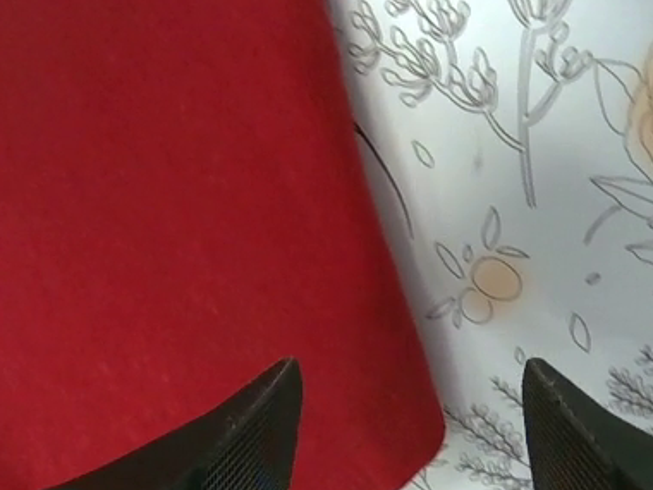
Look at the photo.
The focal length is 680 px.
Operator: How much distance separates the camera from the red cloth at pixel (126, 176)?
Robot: The image puts the red cloth at pixel (126, 176) at a depth of 21.6 centimetres.
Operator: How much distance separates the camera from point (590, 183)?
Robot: The image puts point (590, 183) at a depth of 14.4 centimetres.
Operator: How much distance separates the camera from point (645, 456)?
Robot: The image puts point (645, 456) at a depth of 8.4 centimetres.
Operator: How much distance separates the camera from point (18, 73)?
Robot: The image puts point (18, 73) at a depth of 22.3 centimetres.
